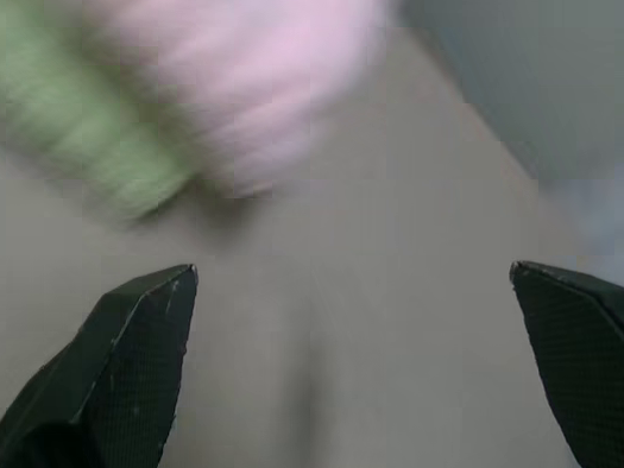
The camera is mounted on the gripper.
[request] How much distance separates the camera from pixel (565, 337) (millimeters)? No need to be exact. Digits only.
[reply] 82
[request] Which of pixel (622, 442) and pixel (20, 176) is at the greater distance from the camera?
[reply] pixel (20, 176)
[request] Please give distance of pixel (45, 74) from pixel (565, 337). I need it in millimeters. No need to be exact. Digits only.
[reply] 162
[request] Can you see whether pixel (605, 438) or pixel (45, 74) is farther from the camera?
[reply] pixel (45, 74)
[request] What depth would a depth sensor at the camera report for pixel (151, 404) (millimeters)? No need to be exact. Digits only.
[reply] 75
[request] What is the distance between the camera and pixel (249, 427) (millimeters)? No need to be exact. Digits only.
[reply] 174
